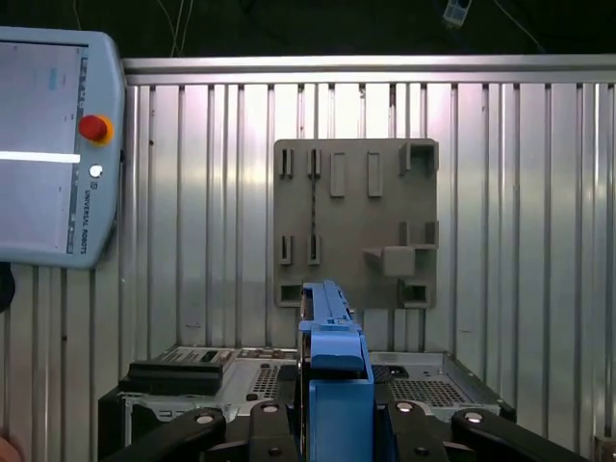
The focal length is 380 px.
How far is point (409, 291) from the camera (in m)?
0.459
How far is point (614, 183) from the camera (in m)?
0.482
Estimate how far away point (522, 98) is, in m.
0.489
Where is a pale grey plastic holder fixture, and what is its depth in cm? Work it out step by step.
Location: (372, 243)
Endpoints: (356, 140), (356, 308)
Apparent span = 308 - 140 = 168 px
Physical span: about 21.5 cm
Distance = focal length * physical span / apparent span = 380 * 21.5 / 168 = 48.6 cm
